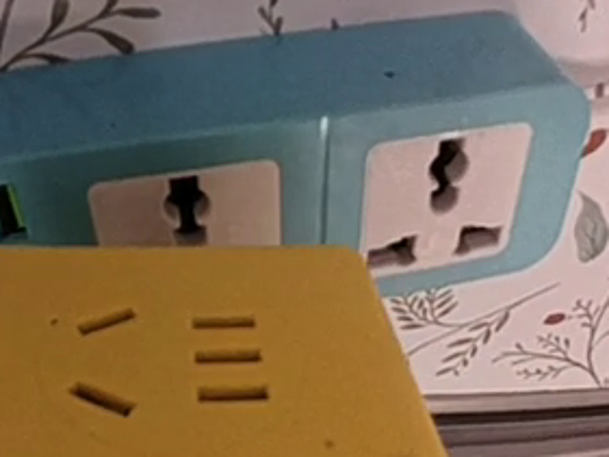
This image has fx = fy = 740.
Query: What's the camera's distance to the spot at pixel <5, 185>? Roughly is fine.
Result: About 122mm.
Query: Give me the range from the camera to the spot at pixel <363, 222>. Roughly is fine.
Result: 141mm, roughly.
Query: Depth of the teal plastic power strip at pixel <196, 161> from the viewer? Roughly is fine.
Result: About 124mm.
